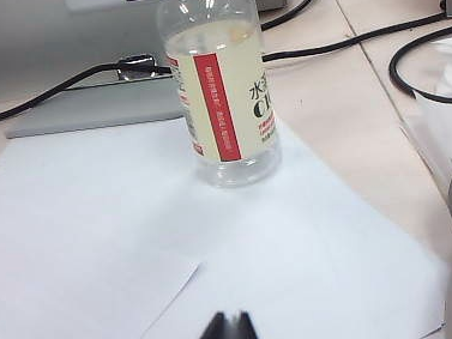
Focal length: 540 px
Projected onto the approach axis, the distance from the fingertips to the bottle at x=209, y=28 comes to 26 cm.
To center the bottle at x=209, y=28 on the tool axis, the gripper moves 4 cm to the left and 6 cm down.
